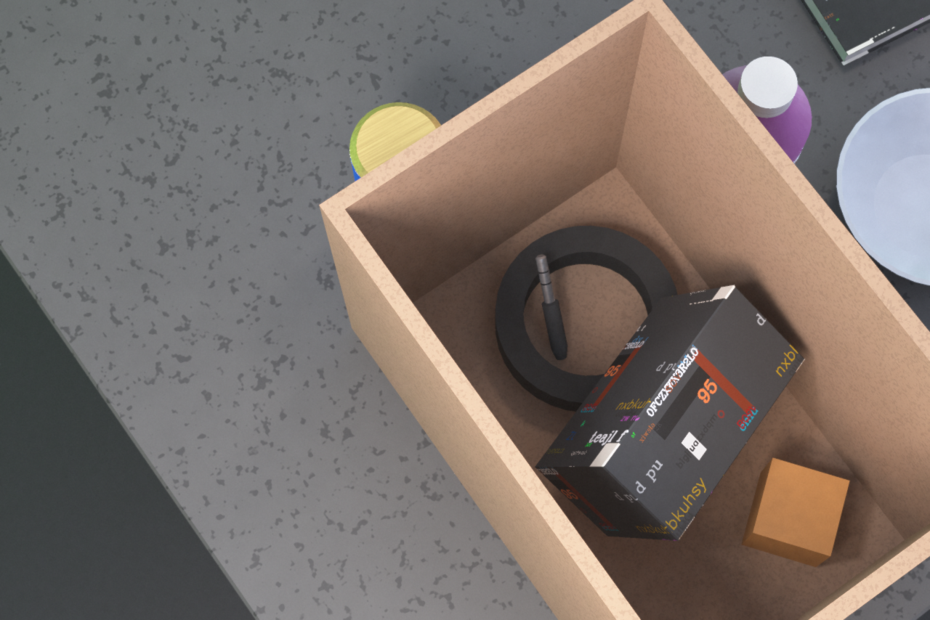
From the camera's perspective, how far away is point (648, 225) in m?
1.059

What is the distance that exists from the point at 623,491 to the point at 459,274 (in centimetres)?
21.6

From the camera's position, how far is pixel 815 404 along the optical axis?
100.1cm

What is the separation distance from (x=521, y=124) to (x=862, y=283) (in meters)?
0.191

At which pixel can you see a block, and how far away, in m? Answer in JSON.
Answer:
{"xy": [795, 512], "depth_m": 0.964}

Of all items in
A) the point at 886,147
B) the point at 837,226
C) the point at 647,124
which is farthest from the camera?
the point at 886,147

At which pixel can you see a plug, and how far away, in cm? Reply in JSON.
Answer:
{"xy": [551, 311], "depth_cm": 101.7}

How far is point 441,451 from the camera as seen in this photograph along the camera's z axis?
101.4 cm

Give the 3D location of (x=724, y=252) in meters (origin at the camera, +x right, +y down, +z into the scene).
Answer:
(0.147, -0.033, 0.982)

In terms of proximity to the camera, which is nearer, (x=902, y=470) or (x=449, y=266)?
(x=902, y=470)

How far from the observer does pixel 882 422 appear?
919 millimetres

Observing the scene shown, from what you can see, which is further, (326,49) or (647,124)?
(326,49)

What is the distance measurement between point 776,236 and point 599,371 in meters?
0.179

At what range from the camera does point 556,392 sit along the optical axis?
1.006 meters

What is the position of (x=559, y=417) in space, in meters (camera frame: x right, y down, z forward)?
(0.056, 0.064, 1.026)

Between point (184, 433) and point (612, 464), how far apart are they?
0.283 metres

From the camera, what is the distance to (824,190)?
106.8 cm

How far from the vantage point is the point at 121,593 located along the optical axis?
1.660 metres

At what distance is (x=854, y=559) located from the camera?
3.285 ft
